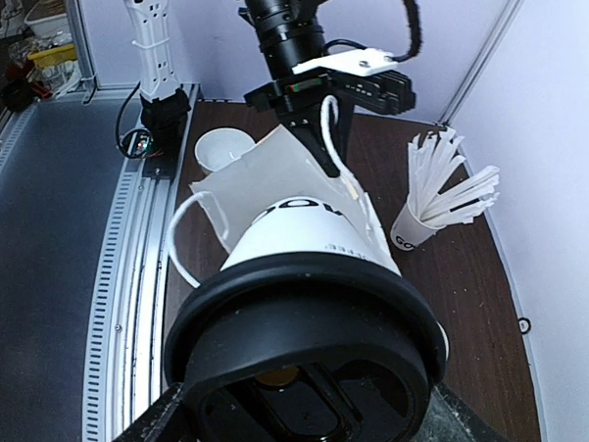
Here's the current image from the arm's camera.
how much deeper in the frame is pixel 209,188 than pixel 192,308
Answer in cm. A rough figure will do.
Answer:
24
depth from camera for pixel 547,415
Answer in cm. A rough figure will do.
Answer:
48
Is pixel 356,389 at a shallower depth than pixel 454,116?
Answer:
yes
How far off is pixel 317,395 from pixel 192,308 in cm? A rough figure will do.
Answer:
4
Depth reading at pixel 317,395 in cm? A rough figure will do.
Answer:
8
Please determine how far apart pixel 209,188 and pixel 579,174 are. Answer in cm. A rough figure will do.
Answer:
66
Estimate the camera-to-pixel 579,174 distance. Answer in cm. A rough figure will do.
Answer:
48
